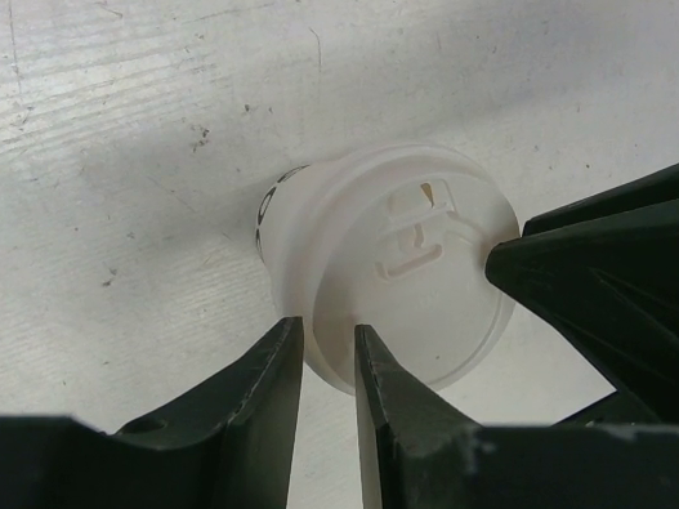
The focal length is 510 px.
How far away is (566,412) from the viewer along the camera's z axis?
37.5 cm

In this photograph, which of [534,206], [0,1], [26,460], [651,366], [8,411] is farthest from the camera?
[534,206]

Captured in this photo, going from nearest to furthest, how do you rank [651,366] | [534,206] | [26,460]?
[26,460], [651,366], [534,206]

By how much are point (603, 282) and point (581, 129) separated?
0.225 metres

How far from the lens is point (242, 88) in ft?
0.798

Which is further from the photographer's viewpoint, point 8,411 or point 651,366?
point 8,411

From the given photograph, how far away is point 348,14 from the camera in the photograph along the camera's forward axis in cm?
25.3

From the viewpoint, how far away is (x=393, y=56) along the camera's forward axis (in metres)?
0.266

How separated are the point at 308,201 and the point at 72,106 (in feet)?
0.438

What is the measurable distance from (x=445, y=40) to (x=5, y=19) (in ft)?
0.667

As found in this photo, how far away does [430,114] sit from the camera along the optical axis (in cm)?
28.1

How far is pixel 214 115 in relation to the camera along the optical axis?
241 mm

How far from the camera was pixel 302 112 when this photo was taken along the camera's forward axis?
25.6 cm

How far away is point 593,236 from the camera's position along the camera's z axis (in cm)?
12.6

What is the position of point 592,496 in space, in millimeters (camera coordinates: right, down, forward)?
(16, 15, 30)

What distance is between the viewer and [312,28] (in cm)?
24.8

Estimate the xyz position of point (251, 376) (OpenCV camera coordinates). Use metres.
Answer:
(-0.017, 0.024, 0.098)

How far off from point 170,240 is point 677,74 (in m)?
0.340

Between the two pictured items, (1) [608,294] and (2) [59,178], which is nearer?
(1) [608,294]

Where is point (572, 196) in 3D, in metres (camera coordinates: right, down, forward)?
(0.152, -0.038, 0.329)

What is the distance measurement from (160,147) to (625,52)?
0.937ft

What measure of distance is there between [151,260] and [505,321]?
0.544 feet
